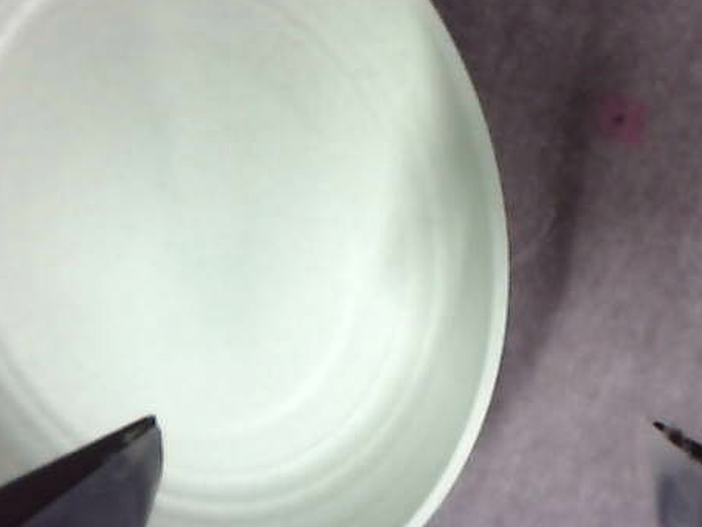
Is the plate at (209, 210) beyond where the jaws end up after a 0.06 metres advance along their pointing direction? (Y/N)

Y.

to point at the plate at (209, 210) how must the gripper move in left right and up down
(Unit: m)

0.057 metres left and 0.026 metres up, then it's aligned.

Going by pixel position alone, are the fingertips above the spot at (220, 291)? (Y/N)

N.

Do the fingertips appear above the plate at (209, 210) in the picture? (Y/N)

N.

